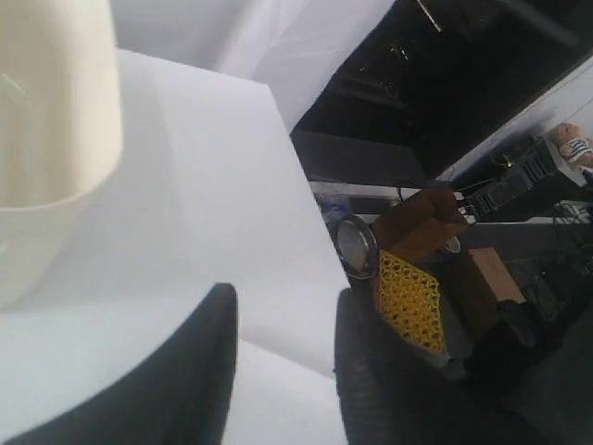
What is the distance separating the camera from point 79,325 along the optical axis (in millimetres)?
334

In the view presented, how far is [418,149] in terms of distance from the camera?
201.8 cm

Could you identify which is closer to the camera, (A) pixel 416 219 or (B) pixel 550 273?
(A) pixel 416 219

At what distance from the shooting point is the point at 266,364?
38.8cm

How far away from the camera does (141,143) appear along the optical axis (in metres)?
0.47

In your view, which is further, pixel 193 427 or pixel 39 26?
pixel 39 26

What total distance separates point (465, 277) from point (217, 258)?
1.64m

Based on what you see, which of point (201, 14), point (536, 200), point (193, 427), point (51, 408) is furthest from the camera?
point (536, 200)

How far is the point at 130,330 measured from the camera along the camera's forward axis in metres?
0.35

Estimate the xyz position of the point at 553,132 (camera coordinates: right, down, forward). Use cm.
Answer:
(106.8, -30.1, 190.8)

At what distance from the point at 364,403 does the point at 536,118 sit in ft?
6.36

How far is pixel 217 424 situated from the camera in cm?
8.2

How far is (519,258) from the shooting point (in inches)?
87.66

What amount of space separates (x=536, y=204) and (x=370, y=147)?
2.796 feet

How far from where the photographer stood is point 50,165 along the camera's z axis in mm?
398

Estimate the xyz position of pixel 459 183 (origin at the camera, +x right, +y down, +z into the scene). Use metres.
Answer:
(0.739, -0.098, 2.071)

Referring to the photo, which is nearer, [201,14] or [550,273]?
[201,14]

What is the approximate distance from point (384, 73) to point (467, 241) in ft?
3.04

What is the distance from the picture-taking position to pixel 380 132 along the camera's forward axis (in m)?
1.87

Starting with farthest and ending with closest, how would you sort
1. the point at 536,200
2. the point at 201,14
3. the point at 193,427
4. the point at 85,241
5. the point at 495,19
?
the point at 536,200, the point at 495,19, the point at 201,14, the point at 85,241, the point at 193,427

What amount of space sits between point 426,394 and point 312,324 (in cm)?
37.5

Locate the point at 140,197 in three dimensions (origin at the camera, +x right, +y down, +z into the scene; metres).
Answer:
(-0.145, -0.006, 0.428)

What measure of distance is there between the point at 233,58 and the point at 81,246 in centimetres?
36.4
